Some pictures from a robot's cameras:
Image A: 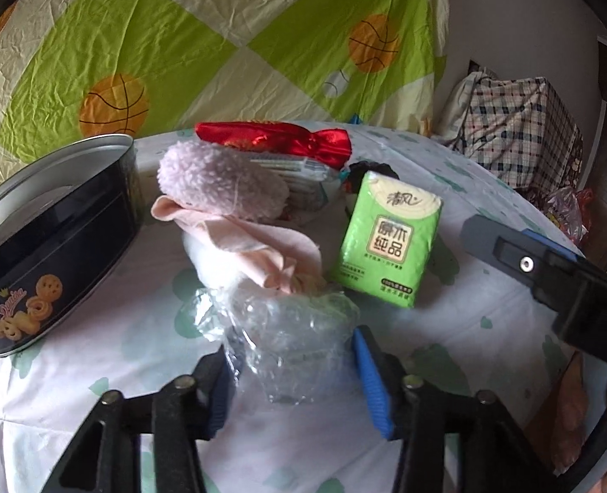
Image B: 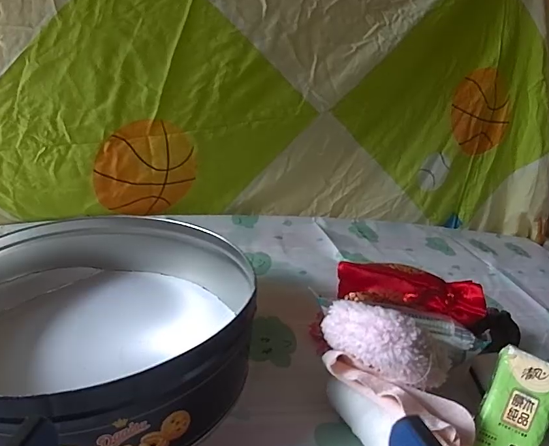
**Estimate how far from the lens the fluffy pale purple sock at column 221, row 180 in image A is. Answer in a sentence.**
I'd estimate 10.8 centimeters.

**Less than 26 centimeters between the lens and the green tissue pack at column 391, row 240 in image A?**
yes

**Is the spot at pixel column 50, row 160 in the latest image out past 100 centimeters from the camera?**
no

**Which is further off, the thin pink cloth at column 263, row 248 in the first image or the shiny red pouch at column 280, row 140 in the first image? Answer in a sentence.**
The shiny red pouch is the more distant one.

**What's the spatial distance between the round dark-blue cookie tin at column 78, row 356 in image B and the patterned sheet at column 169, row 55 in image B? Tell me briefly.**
Close to 38.7 centimeters.

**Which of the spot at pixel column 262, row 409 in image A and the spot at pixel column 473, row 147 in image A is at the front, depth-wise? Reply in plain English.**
The spot at pixel column 262, row 409 in image A, I think.

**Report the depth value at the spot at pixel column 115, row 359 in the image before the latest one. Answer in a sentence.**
It's 10.0 centimeters away.

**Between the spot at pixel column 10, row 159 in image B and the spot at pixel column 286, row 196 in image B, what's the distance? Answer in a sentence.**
I get 41.1 centimeters.

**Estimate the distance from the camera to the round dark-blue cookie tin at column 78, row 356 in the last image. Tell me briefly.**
Depth: 25.7 centimeters.

